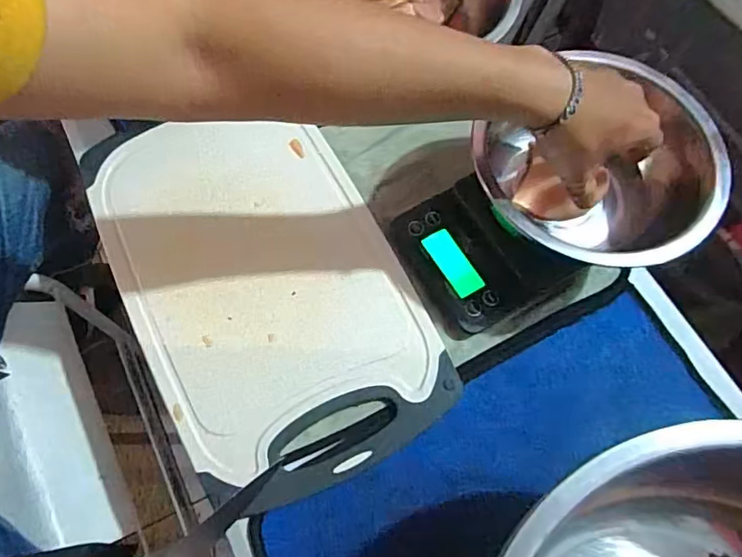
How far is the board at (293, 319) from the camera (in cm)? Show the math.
Edge pixels: (169, 124), (336, 484)
True size ≈ 35.7 cm
Size in the image = √((336 − 169)² + (484 − 124)²) = 397 px
Focal length ≈ 530 px
Distance from the camera = focal length × true size / size in the image = 530 × 35.7 / 397 = 47.7 cm
